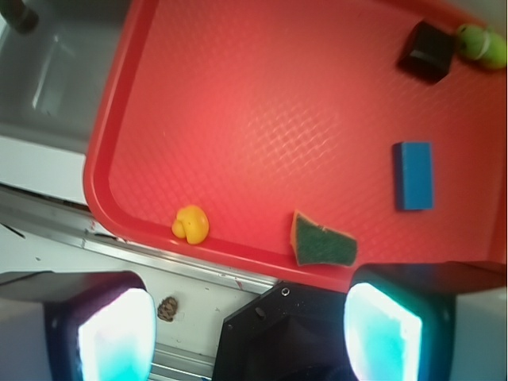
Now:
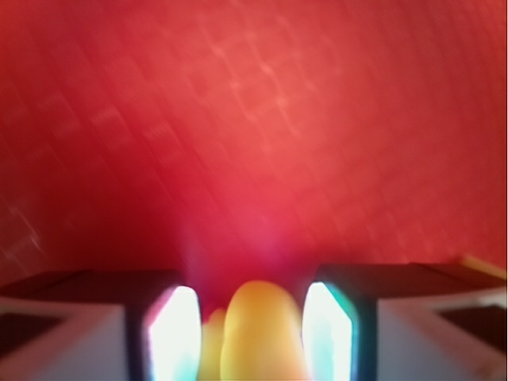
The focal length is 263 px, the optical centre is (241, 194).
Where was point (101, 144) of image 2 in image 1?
[165, 190]
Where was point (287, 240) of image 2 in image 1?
[221, 217]
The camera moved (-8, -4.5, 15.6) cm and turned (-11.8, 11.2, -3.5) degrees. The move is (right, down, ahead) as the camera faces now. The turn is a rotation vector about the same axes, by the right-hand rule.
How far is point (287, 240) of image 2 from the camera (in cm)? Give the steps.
In image 1: (221, 217)
Lens distortion: small
Without the rotation = (221, 217) rotated by (11.8, -11.2, 3.5) degrees = (168, 159)
Shift in x = 168 - 287 = -119 px
Pixels from centre = 168 - 241 = -73 px
Depth = (focal length * move right - pixels from centre * move ahead) / shift = (263 * (-8) - (-73) * 15.6) / (-119) = (-2104 - (-1138.8)) / (-119) = -965.2 / (-119) = 8.1 cm
